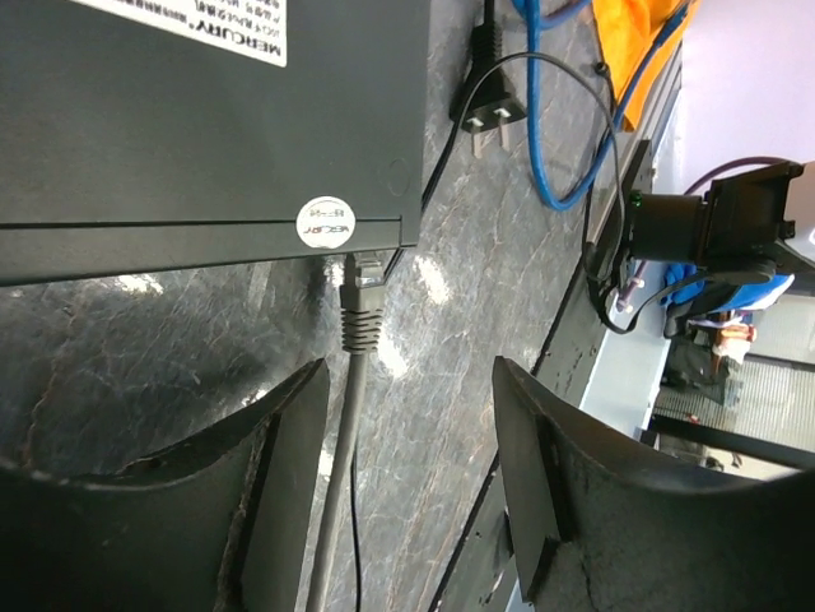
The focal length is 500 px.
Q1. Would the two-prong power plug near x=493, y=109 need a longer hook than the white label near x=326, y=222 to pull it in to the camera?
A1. yes

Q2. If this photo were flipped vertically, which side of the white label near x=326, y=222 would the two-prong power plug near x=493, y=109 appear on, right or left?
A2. right

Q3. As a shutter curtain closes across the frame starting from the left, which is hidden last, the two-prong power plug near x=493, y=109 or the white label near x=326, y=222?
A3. the two-prong power plug

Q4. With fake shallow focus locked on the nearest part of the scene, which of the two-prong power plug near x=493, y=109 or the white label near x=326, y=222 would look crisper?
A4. the white label

